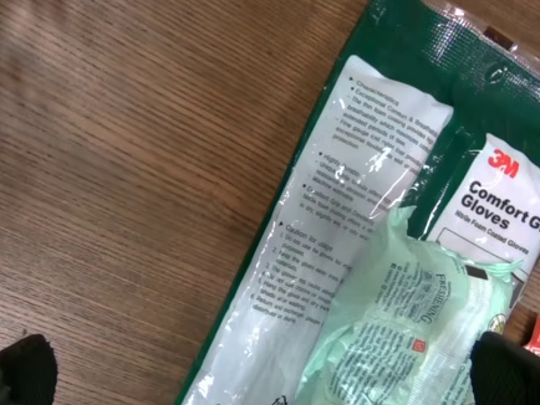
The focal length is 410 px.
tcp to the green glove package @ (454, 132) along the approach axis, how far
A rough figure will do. 11 cm
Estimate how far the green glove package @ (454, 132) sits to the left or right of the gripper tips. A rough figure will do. right: 8 cm
